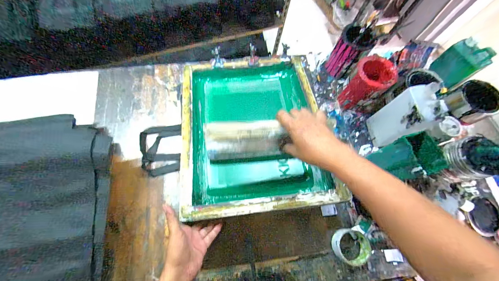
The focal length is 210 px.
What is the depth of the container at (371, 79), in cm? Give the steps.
Edges: (337, 100), (397, 68)
Actual size ≈ 20.9 cm
Size in pixels = √((397 − 337)² + (100 − 68)²) = 68 px
Depth = focal length × actual size ÷ size in pixels = 210 × 20.9 ÷ 68 = 64.5 cm
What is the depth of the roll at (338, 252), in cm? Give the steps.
Edges: (331, 246), (371, 247)
Actual size ≈ 10.6 cm
Size in pixels = √((371 − 331)² + (247 − 246)²) = 40 px
Depth = focal length × actual size ÷ size in pixels = 210 × 10.6 ÷ 40 = 55.6 cm
